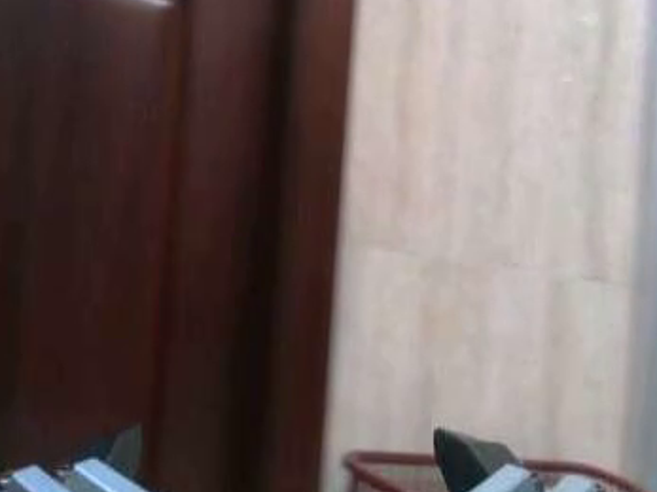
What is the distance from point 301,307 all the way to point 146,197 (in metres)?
0.245

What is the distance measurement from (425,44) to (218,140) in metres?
0.305

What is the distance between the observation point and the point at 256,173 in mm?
876

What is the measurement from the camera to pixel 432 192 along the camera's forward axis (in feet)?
2.857

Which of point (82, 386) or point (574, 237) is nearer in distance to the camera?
point (82, 386)

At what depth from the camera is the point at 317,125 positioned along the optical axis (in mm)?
786

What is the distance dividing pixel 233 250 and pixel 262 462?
0.224 m

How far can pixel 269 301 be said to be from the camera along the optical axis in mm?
813

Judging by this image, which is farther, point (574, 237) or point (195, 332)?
point (574, 237)

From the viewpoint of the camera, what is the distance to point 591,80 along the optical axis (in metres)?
0.982

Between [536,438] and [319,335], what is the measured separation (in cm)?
36.5

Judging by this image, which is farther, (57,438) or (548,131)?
(548,131)

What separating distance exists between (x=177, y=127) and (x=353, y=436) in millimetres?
395

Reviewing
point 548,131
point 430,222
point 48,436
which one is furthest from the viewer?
point 548,131

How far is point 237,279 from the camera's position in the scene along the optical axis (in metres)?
0.866

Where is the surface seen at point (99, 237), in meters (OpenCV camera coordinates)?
(-0.309, -0.009, 0.796)

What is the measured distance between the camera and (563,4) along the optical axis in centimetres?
96.3

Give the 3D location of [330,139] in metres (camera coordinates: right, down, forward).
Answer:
(0.001, -0.103, 0.790)

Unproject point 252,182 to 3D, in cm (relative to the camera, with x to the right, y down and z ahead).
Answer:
(-11.0, -6.9, 87.4)

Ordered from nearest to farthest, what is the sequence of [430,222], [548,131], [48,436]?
[48,436] → [430,222] → [548,131]

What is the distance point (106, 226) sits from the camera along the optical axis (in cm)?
80.0

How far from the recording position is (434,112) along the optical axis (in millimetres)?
875

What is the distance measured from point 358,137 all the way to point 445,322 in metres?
0.229
